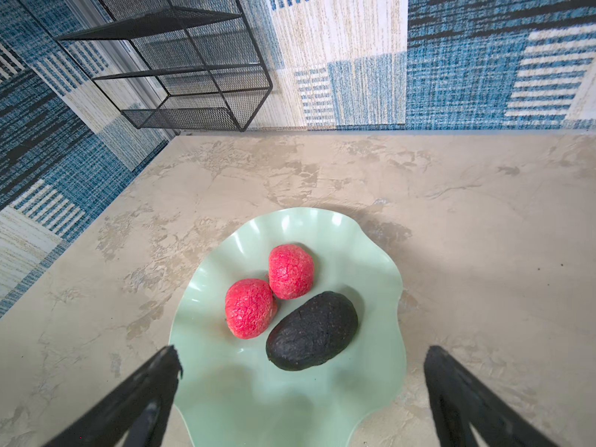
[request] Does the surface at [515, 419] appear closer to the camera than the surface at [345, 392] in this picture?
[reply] yes
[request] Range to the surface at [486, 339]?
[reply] 0.226 m
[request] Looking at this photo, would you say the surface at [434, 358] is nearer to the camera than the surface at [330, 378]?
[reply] yes
